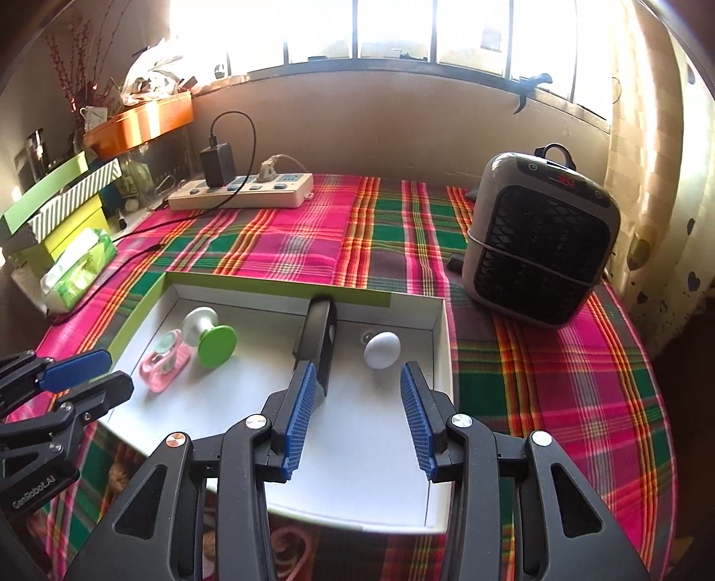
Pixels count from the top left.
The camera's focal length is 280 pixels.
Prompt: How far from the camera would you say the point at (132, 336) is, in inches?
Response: 6.7 inches

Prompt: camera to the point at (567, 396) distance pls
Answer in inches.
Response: 6.2 inches

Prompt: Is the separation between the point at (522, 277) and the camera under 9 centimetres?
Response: no

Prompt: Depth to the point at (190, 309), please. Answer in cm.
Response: 22.1 centimetres

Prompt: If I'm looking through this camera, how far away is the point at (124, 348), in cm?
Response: 16.1 centimetres

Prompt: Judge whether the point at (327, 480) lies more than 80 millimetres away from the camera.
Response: yes

